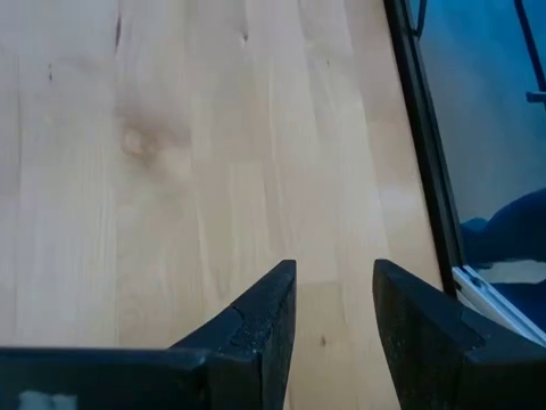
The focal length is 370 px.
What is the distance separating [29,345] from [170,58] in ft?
0.632

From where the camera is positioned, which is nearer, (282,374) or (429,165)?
(282,374)

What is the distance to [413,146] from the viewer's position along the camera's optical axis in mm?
315

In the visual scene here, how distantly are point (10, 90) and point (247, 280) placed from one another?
0.580ft

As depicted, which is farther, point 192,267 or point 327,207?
point 327,207

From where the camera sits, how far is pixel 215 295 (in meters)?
0.228

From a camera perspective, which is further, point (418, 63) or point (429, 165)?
point (418, 63)

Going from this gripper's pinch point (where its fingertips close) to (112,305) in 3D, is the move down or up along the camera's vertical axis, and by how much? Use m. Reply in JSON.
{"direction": "down", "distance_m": 0.035}

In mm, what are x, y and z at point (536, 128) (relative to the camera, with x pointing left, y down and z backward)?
(-1295, -378, -1710)

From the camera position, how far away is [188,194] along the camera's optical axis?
0.239 metres

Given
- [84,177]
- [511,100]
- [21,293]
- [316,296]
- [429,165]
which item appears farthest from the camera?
[511,100]

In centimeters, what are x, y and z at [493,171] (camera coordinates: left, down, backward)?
(-95.3, -14.5, -152.2)

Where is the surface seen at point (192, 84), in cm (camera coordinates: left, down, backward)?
(5.5, -8.3, -26.0)

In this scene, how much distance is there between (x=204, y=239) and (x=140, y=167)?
0.059m

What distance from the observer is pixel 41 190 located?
213 millimetres

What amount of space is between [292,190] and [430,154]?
0.448 feet

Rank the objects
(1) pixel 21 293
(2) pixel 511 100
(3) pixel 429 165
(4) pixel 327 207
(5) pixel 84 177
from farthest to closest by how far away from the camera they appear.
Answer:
(2) pixel 511 100
(3) pixel 429 165
(4) pixel 327 207
(5) pixel 84 177
(1) pixel 21 293

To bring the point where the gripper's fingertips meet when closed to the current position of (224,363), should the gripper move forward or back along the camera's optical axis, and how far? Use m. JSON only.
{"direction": "back", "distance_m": 0.067}

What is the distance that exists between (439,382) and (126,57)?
25.9 cm

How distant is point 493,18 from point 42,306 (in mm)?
2298

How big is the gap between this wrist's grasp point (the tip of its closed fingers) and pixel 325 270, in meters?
0.151

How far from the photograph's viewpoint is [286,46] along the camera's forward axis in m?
0.295

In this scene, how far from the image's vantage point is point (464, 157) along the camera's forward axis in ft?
4.864

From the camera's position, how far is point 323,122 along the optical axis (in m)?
0.288

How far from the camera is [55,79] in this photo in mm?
231

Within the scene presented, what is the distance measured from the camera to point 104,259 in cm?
21.4

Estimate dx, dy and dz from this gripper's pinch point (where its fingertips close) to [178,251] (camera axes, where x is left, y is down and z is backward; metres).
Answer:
(0.075, 0.008, -0.119)
